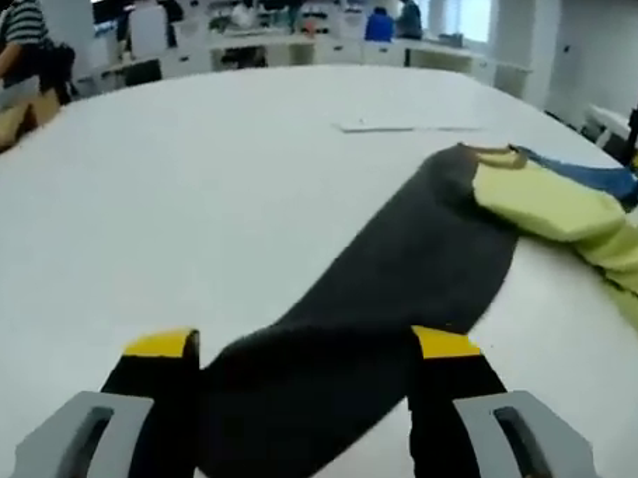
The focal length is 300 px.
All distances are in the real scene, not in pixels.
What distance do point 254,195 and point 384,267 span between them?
148 millimetres

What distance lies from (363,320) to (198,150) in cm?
31.8

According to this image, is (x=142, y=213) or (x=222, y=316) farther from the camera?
(x=142, y=213)

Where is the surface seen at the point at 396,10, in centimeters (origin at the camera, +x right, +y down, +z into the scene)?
(154.6, -421.9, 423.7)

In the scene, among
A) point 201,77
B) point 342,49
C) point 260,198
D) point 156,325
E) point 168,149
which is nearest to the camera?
point 156,325

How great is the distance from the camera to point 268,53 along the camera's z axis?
151.18 inches

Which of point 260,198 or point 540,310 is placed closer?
point 540,310

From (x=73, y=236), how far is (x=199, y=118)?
1.074ft

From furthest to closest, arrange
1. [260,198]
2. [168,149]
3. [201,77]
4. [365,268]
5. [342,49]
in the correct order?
1. [342,49]
2. [201,77]
3. [168,149]
4. [260,198]
5. [365,268]

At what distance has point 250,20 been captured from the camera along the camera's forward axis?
4.138 meters

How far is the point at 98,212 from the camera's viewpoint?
26.0 cm

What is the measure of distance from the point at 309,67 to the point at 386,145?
0.616 meters

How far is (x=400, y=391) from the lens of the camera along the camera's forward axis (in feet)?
0.497

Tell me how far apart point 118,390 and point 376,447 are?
5.09 inches

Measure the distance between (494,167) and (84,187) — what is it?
55.4cm

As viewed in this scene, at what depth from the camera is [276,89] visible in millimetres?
624

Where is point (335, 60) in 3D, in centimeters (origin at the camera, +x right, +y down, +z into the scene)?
(15.2, -139.6, 204.7)

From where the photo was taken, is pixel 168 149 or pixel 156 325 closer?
pixel 156 325

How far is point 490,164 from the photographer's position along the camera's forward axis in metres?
0.356

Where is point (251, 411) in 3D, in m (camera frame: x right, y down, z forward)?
(-0.035, 0.095, 0.140)

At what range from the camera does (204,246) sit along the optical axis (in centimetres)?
23.3

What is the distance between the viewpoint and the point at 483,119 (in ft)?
1.721

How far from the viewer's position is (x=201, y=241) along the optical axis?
0.236 meters
